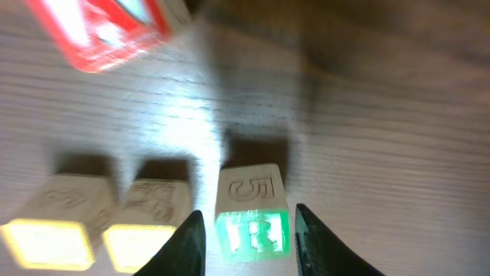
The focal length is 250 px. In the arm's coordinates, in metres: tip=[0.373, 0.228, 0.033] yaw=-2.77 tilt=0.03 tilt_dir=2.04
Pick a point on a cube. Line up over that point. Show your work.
Cube: at (253, 213)
Going straight down, the gripper lands at: (241, 225)
Offset right in the image ≈ 0.004 m
Offset up in the image ≈ 0.005 m
Image right, in the arm's axes = (cos(yaw), sin(yaw)) = (cos(-2.77), sin(-2.77)) = (-0.932, -0.363)
Image up, in the arm's axes = (-sin(yaw), cos(yaw)) = (0.363, -0.932)
Move = offset right * image right + offset up * image up = 0.004 * (-0.932, -0.363) + 0.005 * (0.363, -0.932) = (-0.002, -0.006) m
New position = tip + move = (0.373, 0.228) + (-0.002, -0.006) = (0.371, 0.222) m
Length of the move = sqrt((-0.002)^2 + (-0.006)^2) = 0.006 m
Lined up already (within 0.02 m)? 0.006 < 0.02, so yes
